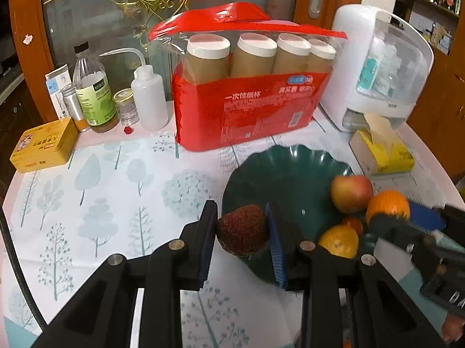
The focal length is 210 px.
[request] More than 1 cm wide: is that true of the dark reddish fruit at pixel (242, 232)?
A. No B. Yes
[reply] B. Yes
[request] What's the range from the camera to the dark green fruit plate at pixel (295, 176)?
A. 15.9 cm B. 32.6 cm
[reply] B. 32.6 cm
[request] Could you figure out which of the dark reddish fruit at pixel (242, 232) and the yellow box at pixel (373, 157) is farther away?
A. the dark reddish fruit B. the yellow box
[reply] B. the yellow box
